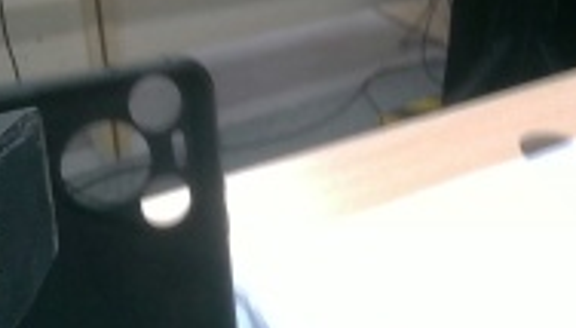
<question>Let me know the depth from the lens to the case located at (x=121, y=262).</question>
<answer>22.7 cm</answer>
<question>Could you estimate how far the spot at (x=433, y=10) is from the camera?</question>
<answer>227.0 cm</answer>
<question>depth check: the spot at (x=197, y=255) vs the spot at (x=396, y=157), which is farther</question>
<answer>The spot at (x=396, y=157)</answer>
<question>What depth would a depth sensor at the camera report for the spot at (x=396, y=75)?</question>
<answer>213.3 cm</answer>
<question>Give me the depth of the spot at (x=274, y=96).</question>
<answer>199.4 cm</answer>
